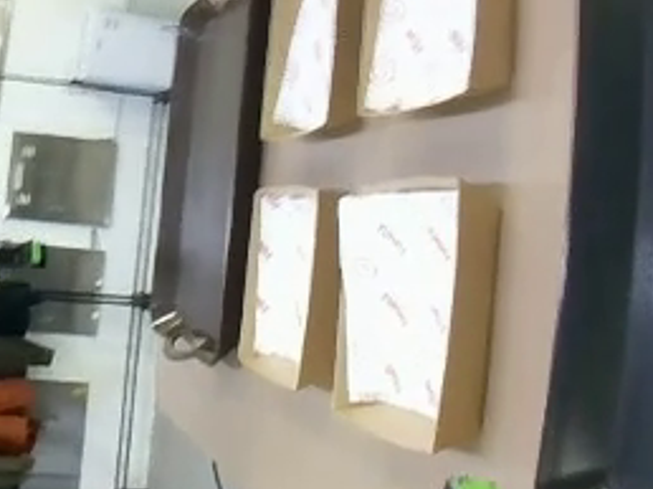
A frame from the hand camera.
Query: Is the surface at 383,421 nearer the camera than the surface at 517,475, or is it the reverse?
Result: The surface at 517,475
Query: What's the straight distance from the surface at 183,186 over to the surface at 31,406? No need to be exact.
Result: 3.34 meters
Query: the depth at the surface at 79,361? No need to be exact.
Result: 4.20 meters
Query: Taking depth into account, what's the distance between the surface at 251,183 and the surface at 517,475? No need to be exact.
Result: 0.46 meters
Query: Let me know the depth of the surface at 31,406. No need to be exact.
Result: 4.09 meters
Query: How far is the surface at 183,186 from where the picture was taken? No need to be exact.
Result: 1.08 meters
